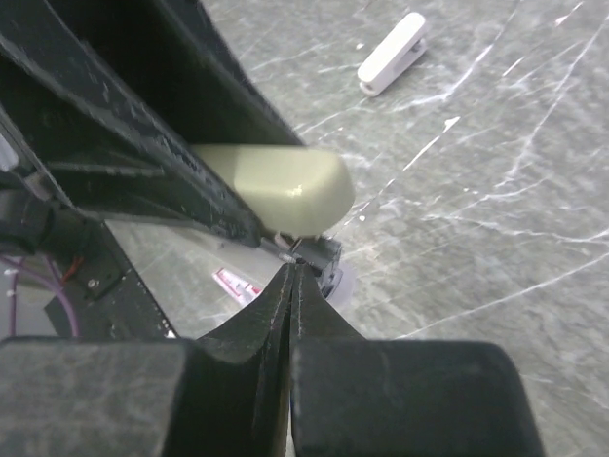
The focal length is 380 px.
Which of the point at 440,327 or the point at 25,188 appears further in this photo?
the point at 25,188

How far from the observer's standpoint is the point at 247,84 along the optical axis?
5.43 inches

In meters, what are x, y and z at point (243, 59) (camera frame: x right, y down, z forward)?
(-0.093, -0.256, 0.579)

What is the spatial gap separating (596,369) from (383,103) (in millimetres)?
368

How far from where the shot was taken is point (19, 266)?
539mm

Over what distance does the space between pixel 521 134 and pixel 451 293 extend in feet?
0.674

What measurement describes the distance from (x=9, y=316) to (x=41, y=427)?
63.3 centimetres

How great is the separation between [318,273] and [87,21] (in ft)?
0.402

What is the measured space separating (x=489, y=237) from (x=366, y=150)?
0.177 metres

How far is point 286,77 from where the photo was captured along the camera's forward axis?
0.547 metres

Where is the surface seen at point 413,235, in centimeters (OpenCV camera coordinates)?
(12.3, 0.8, 43.1)

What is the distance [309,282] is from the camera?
0.122 meters

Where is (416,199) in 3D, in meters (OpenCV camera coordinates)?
(0.130, -0.034, 0.443)

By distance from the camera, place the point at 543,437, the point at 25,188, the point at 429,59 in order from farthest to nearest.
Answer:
the point at 429,59, the point at 25,188, the point at 543,437

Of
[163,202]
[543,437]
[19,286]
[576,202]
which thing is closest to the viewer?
[163,202]

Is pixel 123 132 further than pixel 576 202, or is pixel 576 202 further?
pixel 576 202

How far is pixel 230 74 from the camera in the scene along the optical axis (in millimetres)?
135

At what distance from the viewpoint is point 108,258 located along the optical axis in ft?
1.679

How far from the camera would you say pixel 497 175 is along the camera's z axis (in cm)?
42.8

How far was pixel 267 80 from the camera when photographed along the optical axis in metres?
0.554

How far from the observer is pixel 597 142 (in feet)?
1.356

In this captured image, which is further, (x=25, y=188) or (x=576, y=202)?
(x=25, y=188)

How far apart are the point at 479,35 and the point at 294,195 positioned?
1.662 ft
